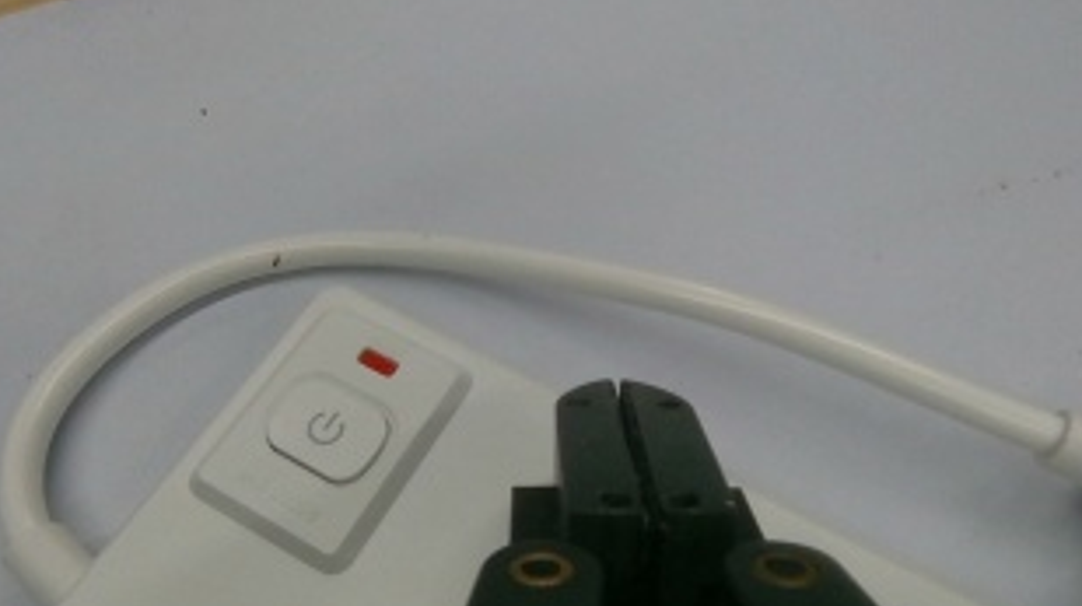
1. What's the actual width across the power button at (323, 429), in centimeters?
1.8 cm.
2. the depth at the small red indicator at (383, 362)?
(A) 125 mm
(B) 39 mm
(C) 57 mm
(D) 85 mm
A
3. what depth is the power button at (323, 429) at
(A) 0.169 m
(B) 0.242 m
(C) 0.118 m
C
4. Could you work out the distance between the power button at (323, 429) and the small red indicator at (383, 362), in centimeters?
1.5 cm.
